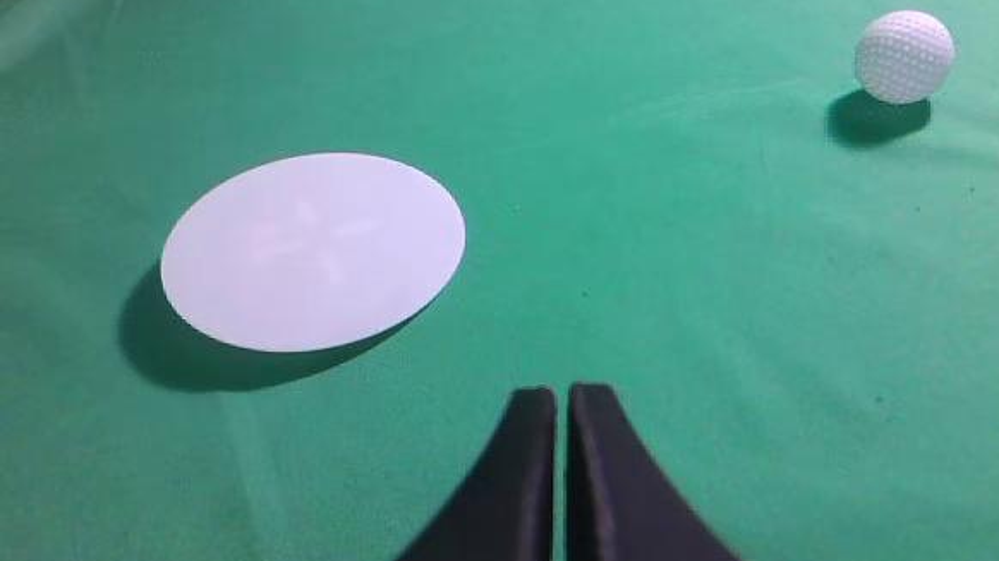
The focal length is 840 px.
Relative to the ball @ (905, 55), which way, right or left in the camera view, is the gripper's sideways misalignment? left
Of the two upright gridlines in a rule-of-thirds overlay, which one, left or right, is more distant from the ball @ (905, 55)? left
